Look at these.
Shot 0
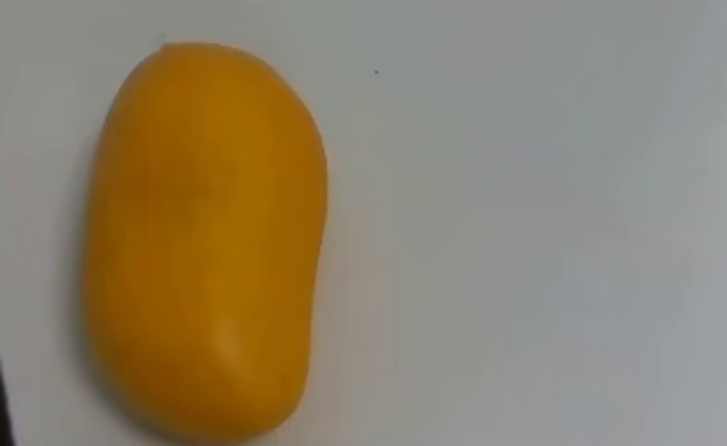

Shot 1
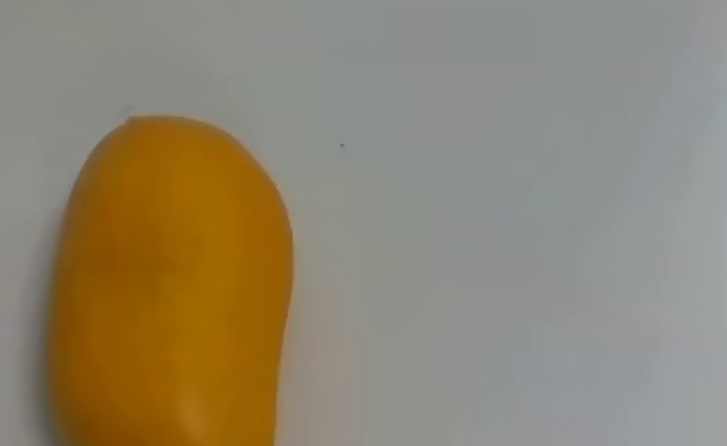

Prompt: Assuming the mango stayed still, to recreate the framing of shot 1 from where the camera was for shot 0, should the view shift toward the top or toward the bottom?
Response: toward the top

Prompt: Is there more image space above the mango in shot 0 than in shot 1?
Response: no

